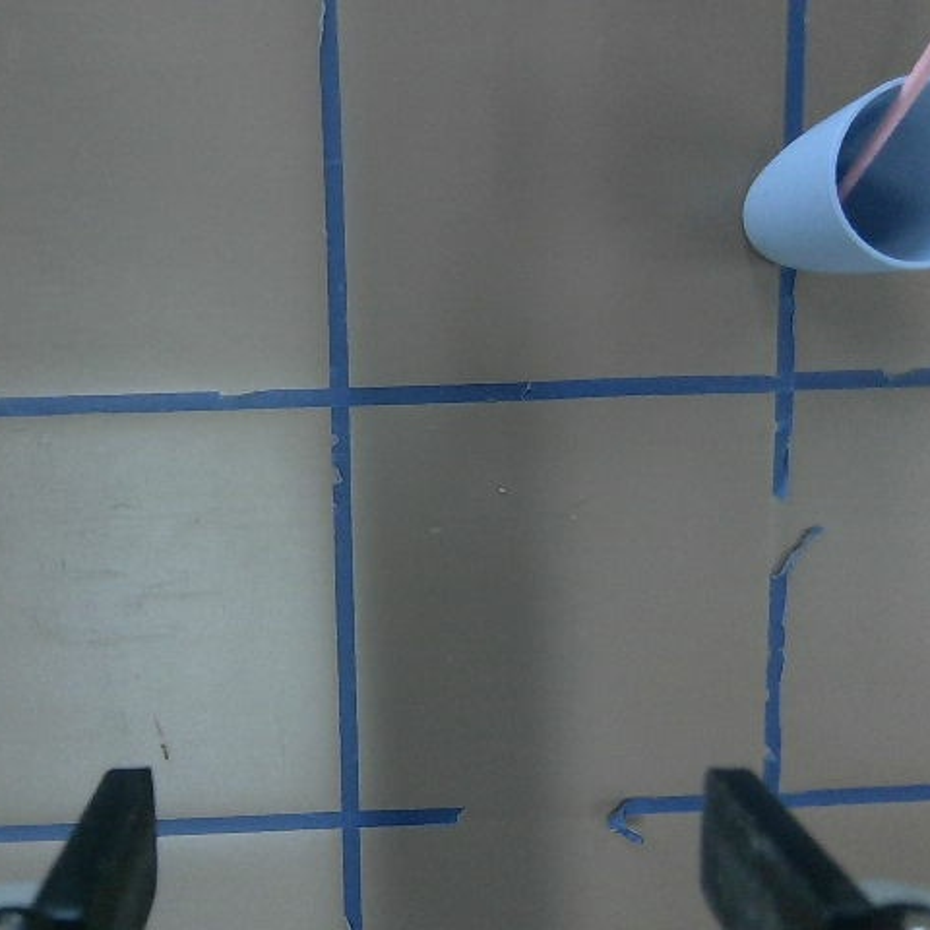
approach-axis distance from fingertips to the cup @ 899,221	293 millimeters
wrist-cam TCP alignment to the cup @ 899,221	250 millimeters right; 145 millimeters up
